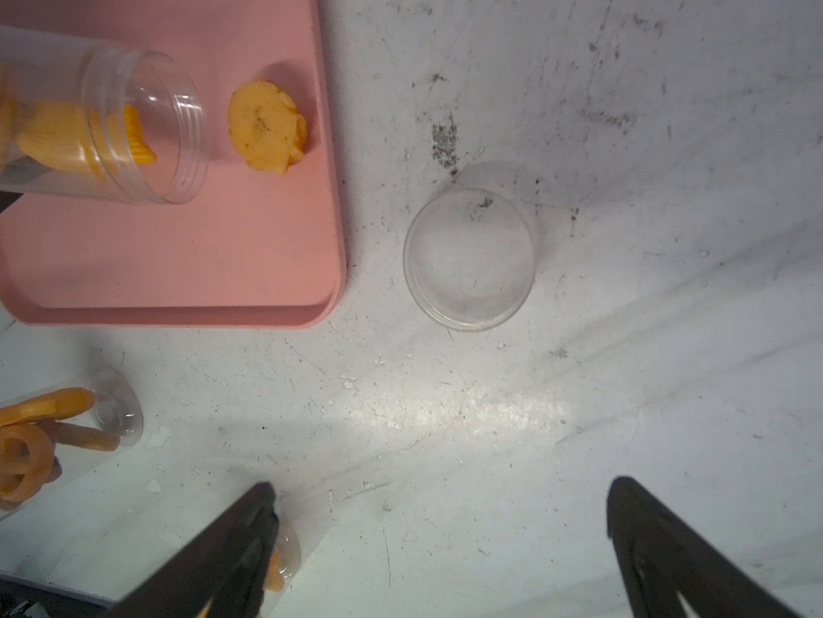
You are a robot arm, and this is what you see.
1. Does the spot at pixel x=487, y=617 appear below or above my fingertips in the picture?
below
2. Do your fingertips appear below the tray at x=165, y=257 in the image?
yes
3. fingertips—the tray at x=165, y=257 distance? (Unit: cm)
24.1
